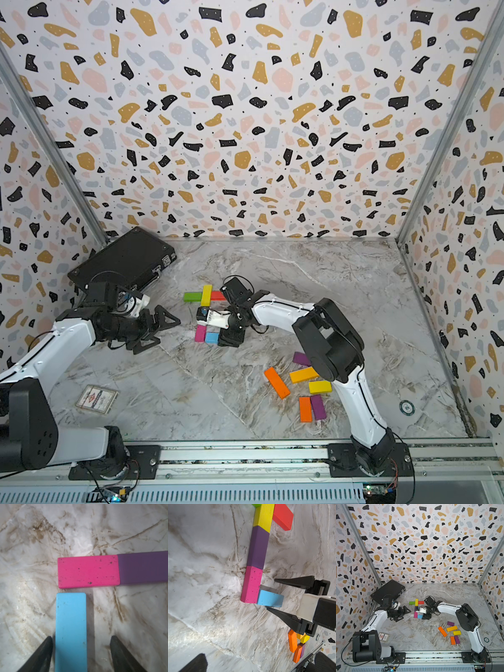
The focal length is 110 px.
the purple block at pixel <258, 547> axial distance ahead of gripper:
137 mm
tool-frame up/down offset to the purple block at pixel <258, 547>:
73 mm up
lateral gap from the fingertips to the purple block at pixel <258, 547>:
4 mm left
